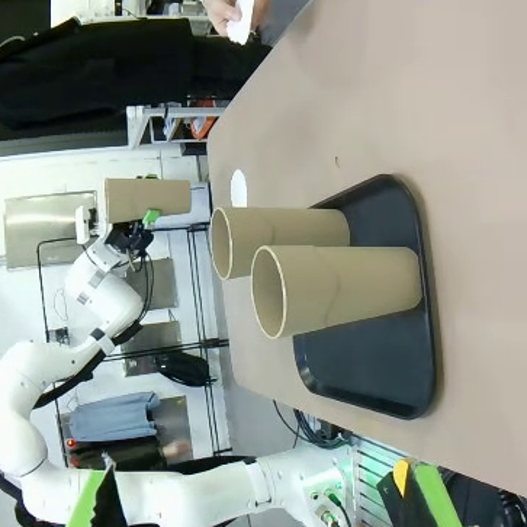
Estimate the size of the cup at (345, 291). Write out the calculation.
True span ≈ 17.0 cm
Endpoints: (251, 291), (421, 291)
Span in pixels = 421 − 251 = 170 px
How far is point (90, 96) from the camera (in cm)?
219.3
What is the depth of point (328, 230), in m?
0.616
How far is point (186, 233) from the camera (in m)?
4.428
